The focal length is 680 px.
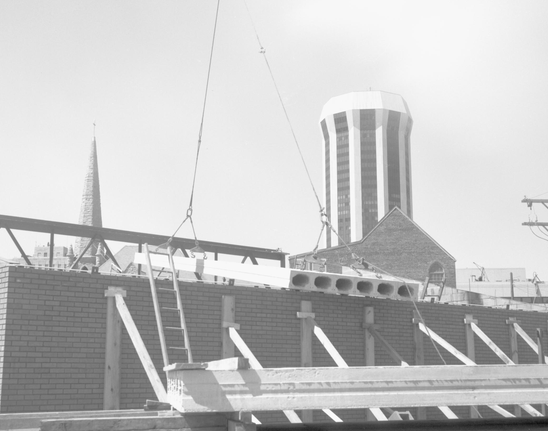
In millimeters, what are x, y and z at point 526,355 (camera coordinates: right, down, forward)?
(5838, 3233, 16099)

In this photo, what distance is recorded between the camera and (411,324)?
524 inches

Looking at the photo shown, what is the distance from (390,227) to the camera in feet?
131

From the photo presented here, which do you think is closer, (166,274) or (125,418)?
(125,418)

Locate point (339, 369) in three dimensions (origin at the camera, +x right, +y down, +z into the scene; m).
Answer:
(0.48, 1.14, 5.06)

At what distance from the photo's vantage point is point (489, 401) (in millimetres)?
5430

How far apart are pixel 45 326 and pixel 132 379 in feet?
4.76

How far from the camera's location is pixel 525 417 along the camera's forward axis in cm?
676

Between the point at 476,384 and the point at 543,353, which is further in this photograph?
the point at 543,353

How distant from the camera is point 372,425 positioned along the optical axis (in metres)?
6.40

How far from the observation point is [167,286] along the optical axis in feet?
33.1

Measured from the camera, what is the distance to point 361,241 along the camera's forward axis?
41.4m

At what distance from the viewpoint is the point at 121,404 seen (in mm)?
9398

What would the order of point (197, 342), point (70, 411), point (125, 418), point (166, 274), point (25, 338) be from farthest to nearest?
point (166, 274) → point (197, 342) → point (25, 338) → point (70, 411) → point (125, 418)

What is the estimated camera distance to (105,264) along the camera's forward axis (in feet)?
105

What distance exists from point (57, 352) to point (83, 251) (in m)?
4.89

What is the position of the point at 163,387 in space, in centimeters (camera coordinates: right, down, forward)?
(-140, 218, 860)

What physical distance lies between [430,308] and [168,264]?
5.48 meters

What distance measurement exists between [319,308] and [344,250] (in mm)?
30237

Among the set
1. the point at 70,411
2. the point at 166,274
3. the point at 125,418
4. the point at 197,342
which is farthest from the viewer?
the point at 166,274

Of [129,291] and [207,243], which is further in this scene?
[207,243]

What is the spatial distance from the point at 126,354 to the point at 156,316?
745mm

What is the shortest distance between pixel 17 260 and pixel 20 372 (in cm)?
1479
